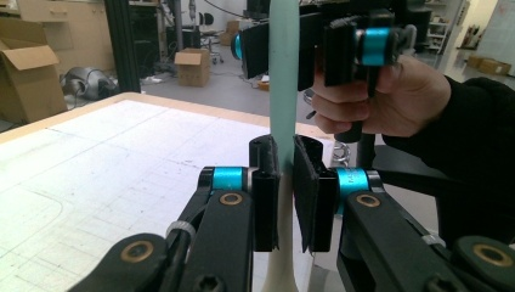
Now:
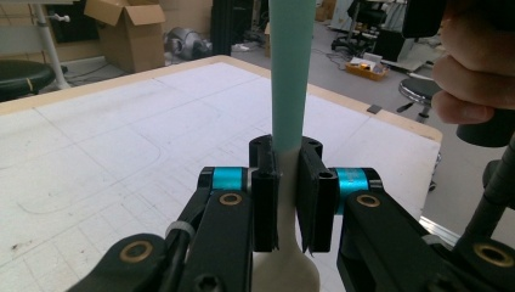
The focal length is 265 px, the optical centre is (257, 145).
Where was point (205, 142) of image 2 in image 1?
[115, 185]
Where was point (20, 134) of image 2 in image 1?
out of view
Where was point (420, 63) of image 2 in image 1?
hidden
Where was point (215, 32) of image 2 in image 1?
[120, 68]
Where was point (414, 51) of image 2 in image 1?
hidden
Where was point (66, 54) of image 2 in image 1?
out of view
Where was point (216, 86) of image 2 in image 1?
[122, 126]
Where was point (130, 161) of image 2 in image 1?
[24, 224]
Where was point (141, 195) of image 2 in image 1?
[42, 258]
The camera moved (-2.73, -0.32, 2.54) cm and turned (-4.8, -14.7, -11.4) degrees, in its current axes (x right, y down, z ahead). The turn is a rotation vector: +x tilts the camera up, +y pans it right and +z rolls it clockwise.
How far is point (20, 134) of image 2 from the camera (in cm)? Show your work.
In image 1: out of view, so can't triangulate
Depth ≈ 33.3 cm
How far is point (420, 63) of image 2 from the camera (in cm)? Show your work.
In image 1: hidden, so can't triangulate
Depth ≈ 326.0 cm
